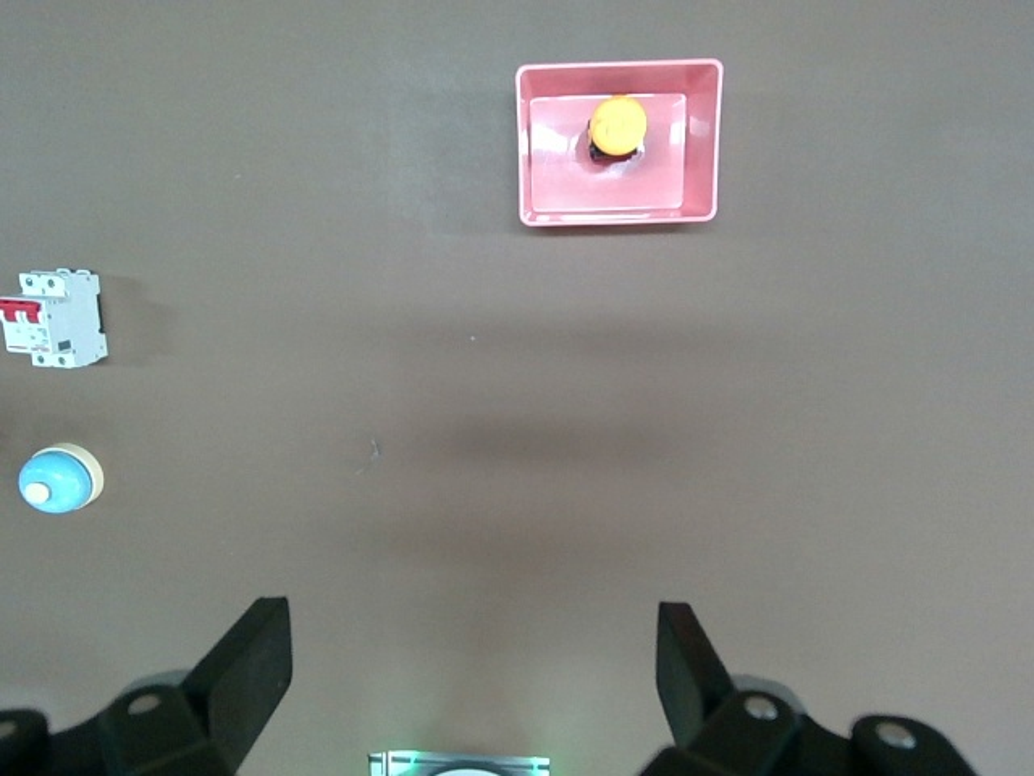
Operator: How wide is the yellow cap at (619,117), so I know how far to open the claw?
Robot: Just about 4.0 centimetres.
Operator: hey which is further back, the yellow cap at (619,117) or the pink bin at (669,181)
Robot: My answer is the pink bin.
